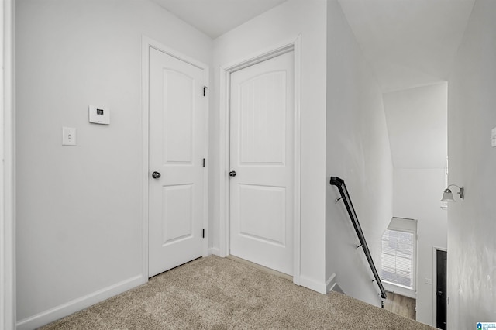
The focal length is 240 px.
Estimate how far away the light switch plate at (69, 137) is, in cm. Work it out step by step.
Opposite edges: (68, 127), (68, 145)
Actual span ≈ 12.5 cm
Span in the image = 145 − 127 = 18 px
Depth = focal length × actual span ÷ span in the image = 240 × 12.5 ÷ 18 = 166.7 cm
